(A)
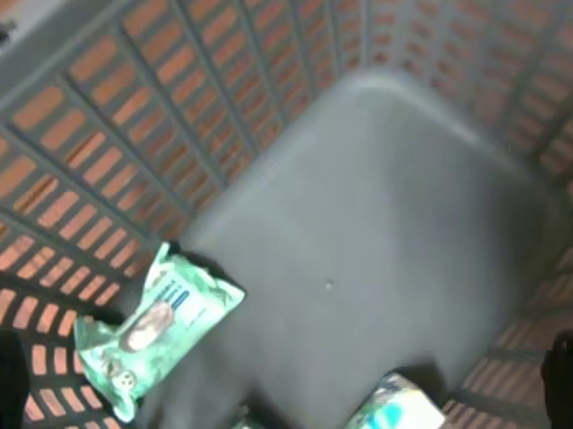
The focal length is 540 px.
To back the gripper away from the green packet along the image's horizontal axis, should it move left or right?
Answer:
right
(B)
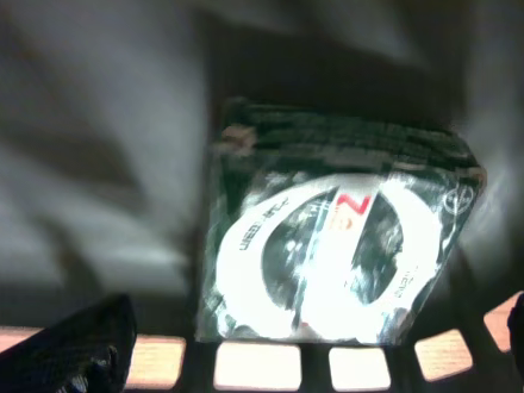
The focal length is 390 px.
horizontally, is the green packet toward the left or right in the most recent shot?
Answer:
right
